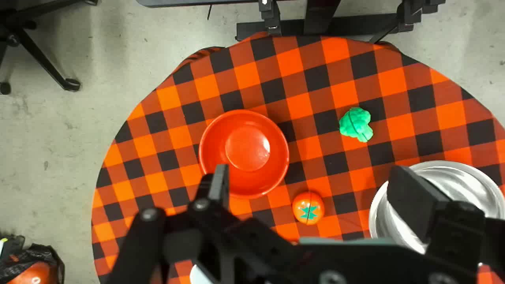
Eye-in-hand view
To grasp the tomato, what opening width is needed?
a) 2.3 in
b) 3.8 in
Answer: a
